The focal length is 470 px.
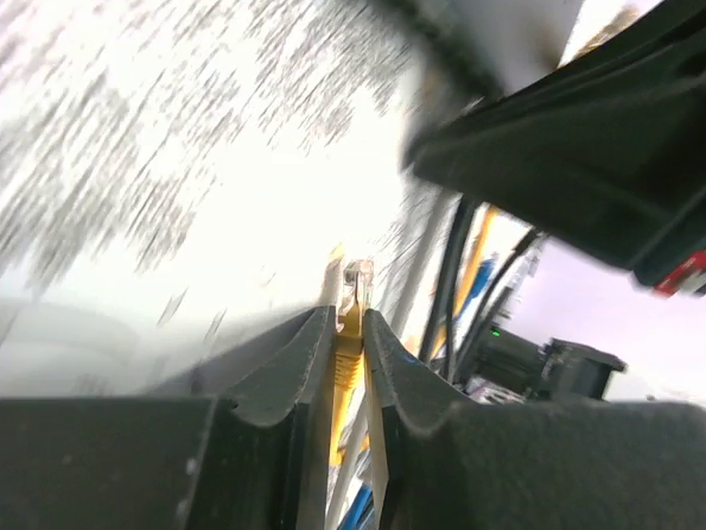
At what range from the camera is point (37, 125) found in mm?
59

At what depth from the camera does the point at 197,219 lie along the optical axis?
0.090 metres

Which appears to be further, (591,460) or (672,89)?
(672,89)

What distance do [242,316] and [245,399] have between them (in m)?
0.041

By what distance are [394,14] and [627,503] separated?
0.403ft

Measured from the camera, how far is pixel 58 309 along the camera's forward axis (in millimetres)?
72

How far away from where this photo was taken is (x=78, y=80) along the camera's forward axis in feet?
0.202

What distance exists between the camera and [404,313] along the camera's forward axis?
222 millimetres

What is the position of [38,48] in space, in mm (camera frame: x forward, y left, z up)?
(56, 39, 27)

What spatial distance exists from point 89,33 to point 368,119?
8.1 cm

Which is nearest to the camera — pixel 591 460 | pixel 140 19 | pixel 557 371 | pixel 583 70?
pixel 591 460

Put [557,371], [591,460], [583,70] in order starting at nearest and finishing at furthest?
[591,460] < [583,70] < [557,371]

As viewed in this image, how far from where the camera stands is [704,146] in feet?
0.435

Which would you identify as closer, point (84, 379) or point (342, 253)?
point (84, 379)

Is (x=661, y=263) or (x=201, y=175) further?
(x=661, y=263)

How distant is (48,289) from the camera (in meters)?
0.069

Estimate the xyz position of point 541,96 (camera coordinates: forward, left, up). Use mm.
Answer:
(142, -58, 51)

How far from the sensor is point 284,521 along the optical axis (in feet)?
0.211

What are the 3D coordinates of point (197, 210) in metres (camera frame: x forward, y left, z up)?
(0.089, 0.030, 0.010)

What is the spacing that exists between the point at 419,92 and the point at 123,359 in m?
0.117

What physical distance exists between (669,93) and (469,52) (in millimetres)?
58

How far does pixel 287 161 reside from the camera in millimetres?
107

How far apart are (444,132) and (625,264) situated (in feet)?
0.246
